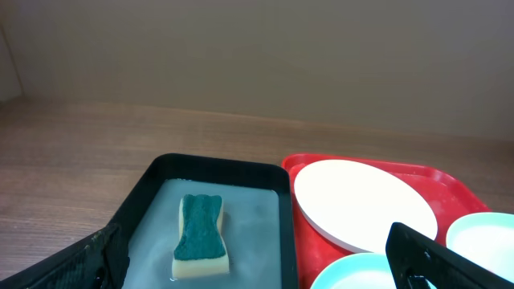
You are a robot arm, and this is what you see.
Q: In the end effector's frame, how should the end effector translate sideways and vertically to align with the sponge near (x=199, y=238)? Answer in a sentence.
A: The alignment correction needed for the sponge near (x=199, y=238) in the tool frame is 2.3 in left and 5.0 in down.
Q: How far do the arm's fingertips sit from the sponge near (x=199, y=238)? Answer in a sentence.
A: From the end effector fingertips to the sponge near (x=199, y=238) it is 7.4 in.
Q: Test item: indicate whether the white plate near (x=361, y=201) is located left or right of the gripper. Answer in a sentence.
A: Relative to the end effector, the white plate near (x=361, y=201) falls on the right.
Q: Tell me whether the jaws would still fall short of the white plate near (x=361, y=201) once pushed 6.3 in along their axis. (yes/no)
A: yes
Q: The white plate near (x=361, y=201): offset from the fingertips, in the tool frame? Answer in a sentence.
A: Using the gripper's own axes, the move from the fingertips to the white plate near (x=361, y=201) is 6.0 in right, 6.6 in down and 9.2 in forward.
